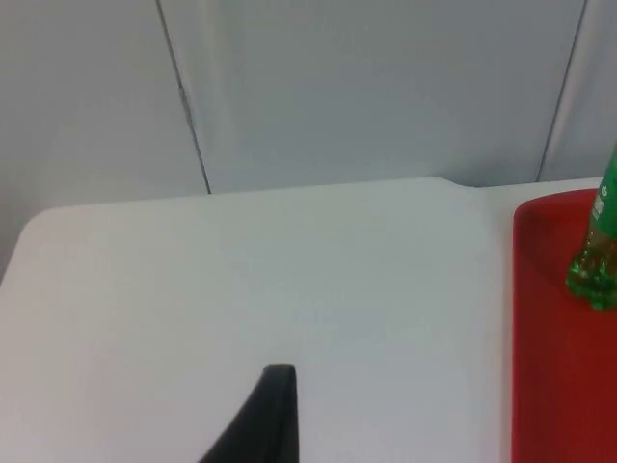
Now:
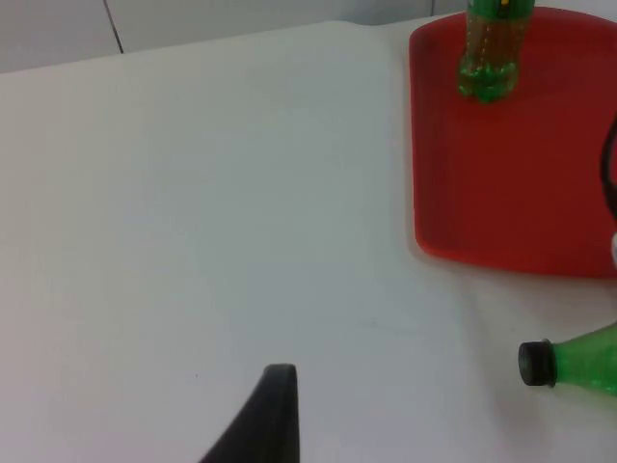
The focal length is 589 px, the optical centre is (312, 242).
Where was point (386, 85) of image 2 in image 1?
[483, 267]
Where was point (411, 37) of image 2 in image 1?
[515, 214]
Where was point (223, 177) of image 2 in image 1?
[295, 365]
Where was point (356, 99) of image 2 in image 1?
[448, 282]
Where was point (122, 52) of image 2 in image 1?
[209, 190]
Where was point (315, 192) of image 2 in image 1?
[394, 403]
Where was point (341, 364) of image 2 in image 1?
out of view
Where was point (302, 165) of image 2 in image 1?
[382, 363]
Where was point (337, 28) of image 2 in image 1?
[434, 185]
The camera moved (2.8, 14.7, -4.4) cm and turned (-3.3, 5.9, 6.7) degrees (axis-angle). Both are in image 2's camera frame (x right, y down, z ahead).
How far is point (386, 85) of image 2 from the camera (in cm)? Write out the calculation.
Same point in image 1: (483, 267)
Lens distortion: small
Corrected for the turn = (483, 267) rotated by (3.3, -5.9, -6.7) degrees = (419, 217)
Parallax in y = 217 - 85 = 132 px
Pixels from centre = 217 - 242 = -25 px
Depth = (focal length * move down - pixels from centre * move ahead) / parallax = (589 * 14.7 - (-25) * (-4.4)) / 132 = (8658.3 - 110) / 132 = 8548.3 / 132 = 64.8 cm
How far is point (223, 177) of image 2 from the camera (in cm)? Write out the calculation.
Same point in image 1: (295, 365)
Lens distortion: small
Corrected for the turn = (295, 365) rotated by (3.3, -5.9, -6.7) degrees = (247, 335)
Parallax in y = 335 - 177 = 158 px
Pixels from centre = 335 - 242 = 93 px
Depth = (focal length * move down - pixels from centre * move ahead) / parallax = (589 * 14.7 - 93 * (-4.4)) / 158 = (8658.3 - (-409.2)) / 158 = 9067.5 / 158 = 57.4 cm
